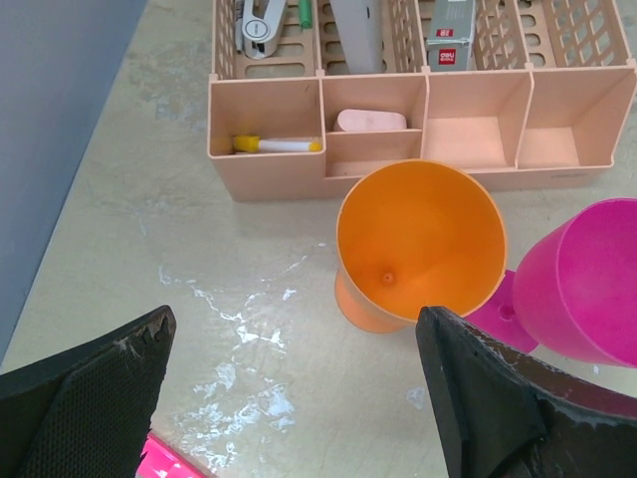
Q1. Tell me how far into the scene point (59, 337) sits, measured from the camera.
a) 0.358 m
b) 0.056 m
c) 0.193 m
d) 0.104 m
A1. a

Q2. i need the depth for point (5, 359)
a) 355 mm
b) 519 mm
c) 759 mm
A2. a

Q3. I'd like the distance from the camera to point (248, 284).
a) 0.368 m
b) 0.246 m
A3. a

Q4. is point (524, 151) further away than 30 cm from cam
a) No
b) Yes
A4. b

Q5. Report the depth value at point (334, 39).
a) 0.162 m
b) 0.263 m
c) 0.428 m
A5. c

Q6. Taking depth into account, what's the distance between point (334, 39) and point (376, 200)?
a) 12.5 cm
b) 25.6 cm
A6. b

